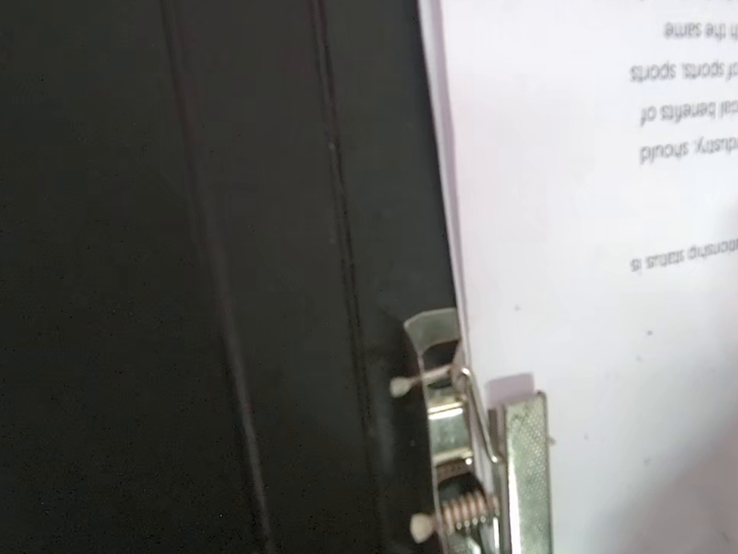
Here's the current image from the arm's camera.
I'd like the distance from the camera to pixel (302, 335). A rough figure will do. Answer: Its depth is about 74 mm.
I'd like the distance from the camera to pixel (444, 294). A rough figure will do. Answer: Its depth is about 81 mm.
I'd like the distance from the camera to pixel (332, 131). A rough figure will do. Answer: Its depth is about 73 mm.
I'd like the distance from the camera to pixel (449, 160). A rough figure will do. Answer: Its depth is about 78 mm.
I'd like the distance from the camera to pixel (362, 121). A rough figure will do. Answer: Its depth is about 74 mm.
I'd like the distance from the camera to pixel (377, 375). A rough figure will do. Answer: Its depth is about 79 mm.
